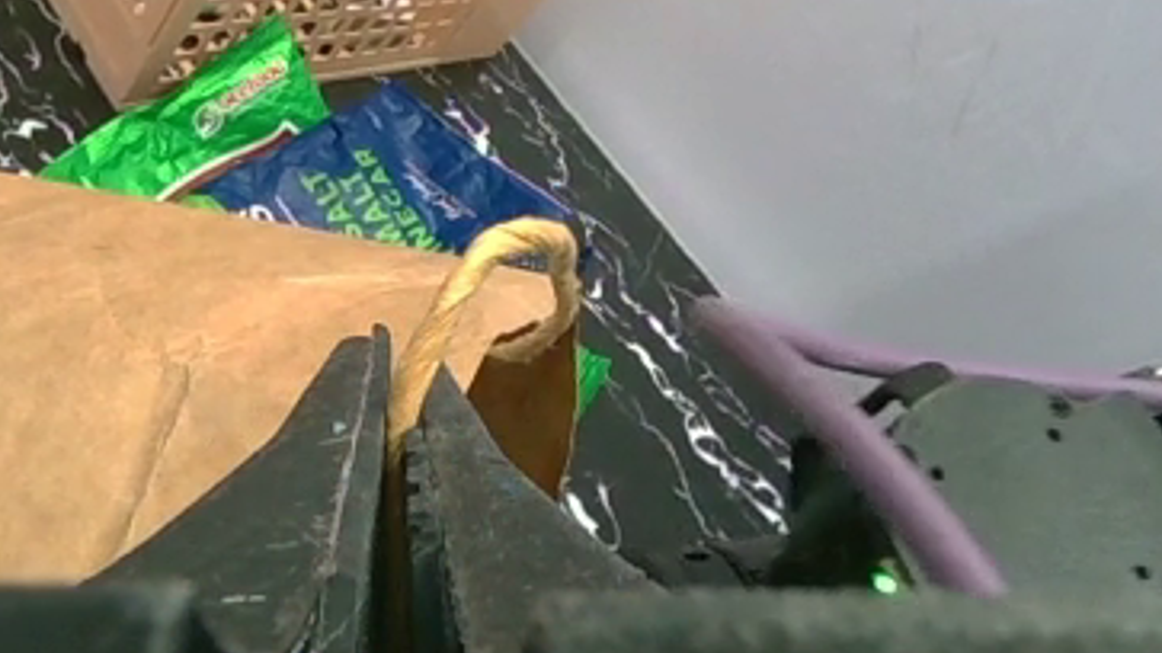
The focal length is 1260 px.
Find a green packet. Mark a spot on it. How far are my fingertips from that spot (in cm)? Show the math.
Where the fingertips would meet: pixel (393, 376), depth ≈ 14.9 cm
Green packet: pixel (251, 97), depth ≈ 66.2 cm
Forward = object depth - fingertip depth = 66.2 - 14.9 = 51.3 cm
Right of the fingertips ≈ -8.1 cm
Down from the fingertips ≈ -8.2 cm
Straight-line distance = sqrt(forward^2 + right^2 + down^2) = sqrt(51.3^2 + (-8.1)^2 + (-8.2)^2) = 52.6 cm
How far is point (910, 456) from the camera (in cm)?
21.5
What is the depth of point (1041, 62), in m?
0.727
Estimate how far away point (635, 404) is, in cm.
73.4
